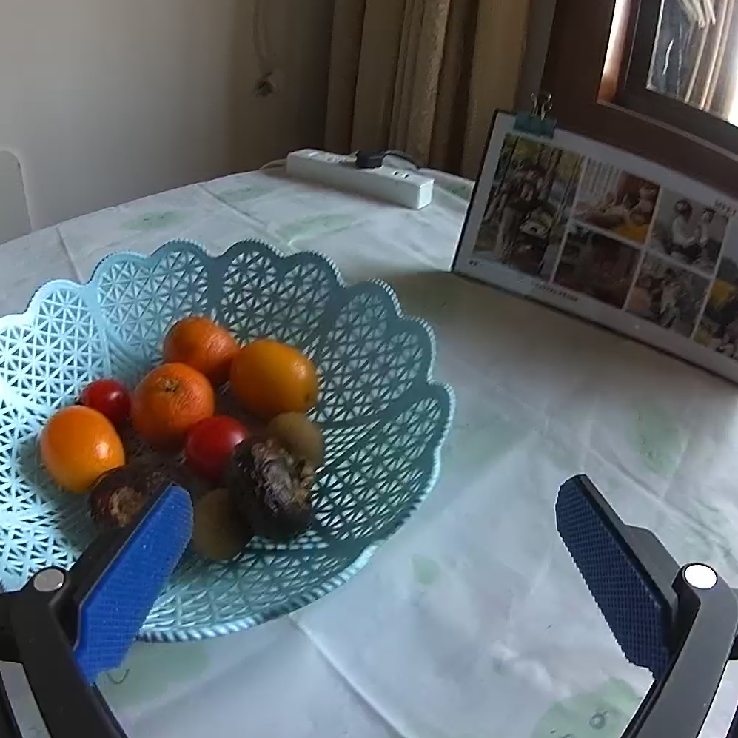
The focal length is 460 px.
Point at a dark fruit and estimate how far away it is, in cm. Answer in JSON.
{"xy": [269, 483], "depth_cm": 14.5}
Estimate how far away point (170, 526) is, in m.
0.096
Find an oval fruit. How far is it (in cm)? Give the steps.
Location: (273, 380)
Edge pixels: (231, 385), (315, 369)
Size in pixels = sqrt((315 - 231)^2 + (385 - 369)^2) = 86 px
Physical size ≈ 4.1 cm
Depth = focal length * physical size / size in pixels = 460 * 4.1 / 86 = 21.9 cm
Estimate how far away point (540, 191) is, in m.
0.328
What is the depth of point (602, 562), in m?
0.081
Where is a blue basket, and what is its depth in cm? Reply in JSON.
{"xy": [384, 417], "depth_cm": 19.5}
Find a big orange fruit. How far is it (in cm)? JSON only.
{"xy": [80, 446], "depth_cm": 15.1}
